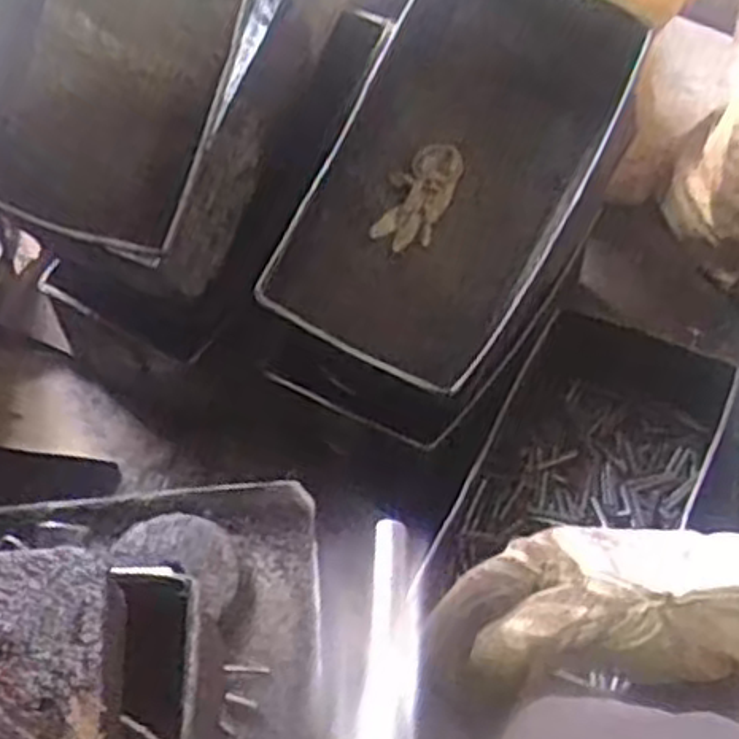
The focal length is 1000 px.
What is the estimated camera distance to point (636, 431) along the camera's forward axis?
1613mm

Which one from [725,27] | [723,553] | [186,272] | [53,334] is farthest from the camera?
[725,27]

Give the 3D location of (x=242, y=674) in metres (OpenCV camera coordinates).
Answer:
(-0.130, 0.310, 0.998)

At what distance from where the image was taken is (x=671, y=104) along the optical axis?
81.93 inches

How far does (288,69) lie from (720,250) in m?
0.850

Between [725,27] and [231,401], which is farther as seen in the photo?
[725,27]

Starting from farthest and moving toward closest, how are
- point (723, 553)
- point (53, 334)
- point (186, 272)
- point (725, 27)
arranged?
1. point (725, 27)
2. point (53, 334)
3. point (186, 272)
4. point (723, 553)

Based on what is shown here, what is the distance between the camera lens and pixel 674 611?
436 mm

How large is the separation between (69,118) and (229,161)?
0.257 metres

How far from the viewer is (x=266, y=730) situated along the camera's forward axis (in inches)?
38.35

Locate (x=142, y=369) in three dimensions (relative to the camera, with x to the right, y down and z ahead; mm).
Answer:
(-373, 4, 1682)

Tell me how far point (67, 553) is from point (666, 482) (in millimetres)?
1186

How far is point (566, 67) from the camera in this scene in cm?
155.3

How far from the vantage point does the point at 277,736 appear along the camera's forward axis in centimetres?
97.4

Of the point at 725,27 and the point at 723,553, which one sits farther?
the point at 725,27

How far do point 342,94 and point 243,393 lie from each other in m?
0.697

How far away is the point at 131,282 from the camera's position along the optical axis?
1.599 meters

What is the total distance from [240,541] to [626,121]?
0.968 metres

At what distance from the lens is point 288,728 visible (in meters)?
0.981

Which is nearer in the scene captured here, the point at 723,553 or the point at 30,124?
the point at 723,553

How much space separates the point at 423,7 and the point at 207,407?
702mm

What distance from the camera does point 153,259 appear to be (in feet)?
4.854

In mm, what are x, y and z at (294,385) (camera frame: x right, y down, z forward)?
(-115, 27, 1573)
